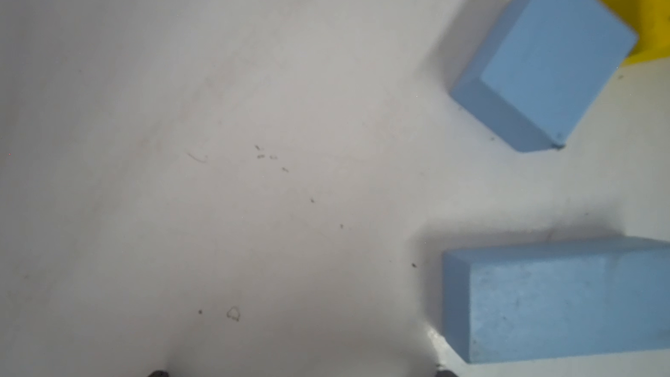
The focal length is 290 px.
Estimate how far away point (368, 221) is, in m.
0.090
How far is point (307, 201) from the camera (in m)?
0.089
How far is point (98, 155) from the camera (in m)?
0.088
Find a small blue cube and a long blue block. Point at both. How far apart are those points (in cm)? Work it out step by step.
Small blue cube: at (557, 45), depth ≈ 7.2 cm
Long blue block: at (569, 299), depth ≈ 7.9 cm
Offset in the image plane ≈ 6.2 cm
Depth offset = 7.9 - 7.2 = 0.7 cm
Distance = √(offset in the image plane² + depth offset²) = √(6.2² + 0.7²) = 6.2 cm
